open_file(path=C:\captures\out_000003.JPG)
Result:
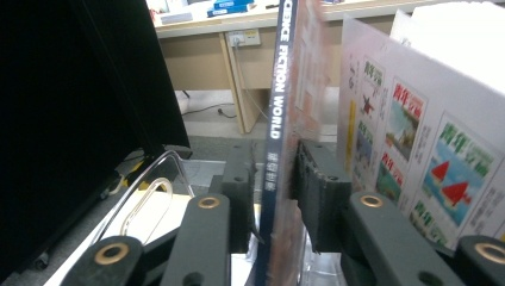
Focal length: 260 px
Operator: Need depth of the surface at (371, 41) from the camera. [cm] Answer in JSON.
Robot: {"estimate_cm": 12.8}
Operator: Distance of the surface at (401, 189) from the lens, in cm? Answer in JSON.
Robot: {"estimate_cm": 11.8}
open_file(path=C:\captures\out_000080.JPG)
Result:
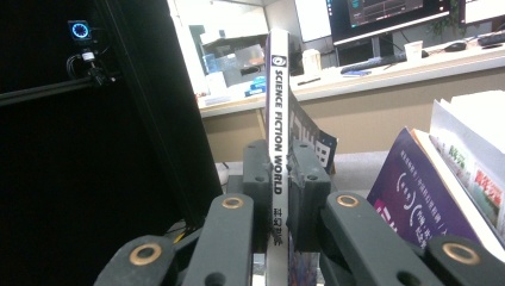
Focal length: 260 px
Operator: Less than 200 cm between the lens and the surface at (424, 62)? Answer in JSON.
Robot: {"estimate": true}
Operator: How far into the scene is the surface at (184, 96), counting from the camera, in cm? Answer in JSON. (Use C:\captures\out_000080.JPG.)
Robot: {"estimate_cm": 124.4}
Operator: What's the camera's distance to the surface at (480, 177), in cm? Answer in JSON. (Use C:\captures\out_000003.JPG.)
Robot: {"estimate_cm": 7.4}
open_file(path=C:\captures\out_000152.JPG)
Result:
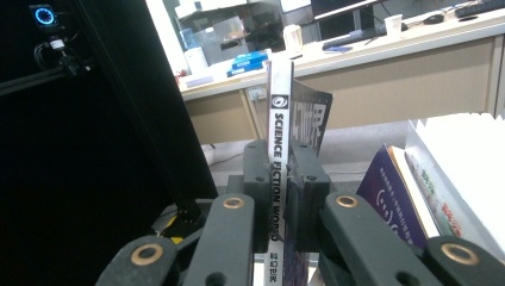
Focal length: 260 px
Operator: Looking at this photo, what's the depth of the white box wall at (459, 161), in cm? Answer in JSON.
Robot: {"estimate_cm": 14.7}
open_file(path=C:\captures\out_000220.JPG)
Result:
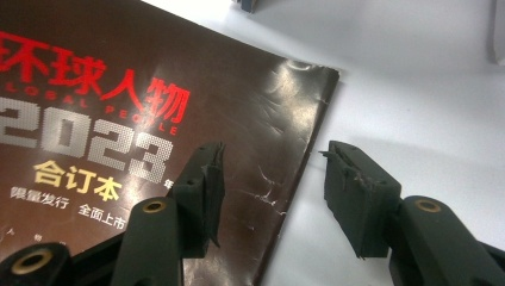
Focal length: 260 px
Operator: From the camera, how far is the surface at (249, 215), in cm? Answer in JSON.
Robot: {"estimate_cm": 10.9}
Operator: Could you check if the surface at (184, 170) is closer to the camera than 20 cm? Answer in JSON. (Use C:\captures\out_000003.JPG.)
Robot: {"estimate": false}
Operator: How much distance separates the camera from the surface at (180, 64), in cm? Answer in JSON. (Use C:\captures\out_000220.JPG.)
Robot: {"estimate_cm": 11.5}
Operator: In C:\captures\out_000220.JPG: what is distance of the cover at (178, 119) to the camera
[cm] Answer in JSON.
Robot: {"estimate_cm": 11.4}
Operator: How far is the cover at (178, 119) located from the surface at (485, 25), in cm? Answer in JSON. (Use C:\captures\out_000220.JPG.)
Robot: {"estimate_cm": 13.2}
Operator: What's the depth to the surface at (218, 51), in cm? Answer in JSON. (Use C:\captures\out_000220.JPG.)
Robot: {"estimate_cm": 11.4}
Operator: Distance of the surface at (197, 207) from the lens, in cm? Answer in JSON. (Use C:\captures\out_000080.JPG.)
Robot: {"estimate_cm": 152.2}
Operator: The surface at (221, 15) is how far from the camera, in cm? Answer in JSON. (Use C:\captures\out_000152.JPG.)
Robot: {"estimate_cm": 497.1}
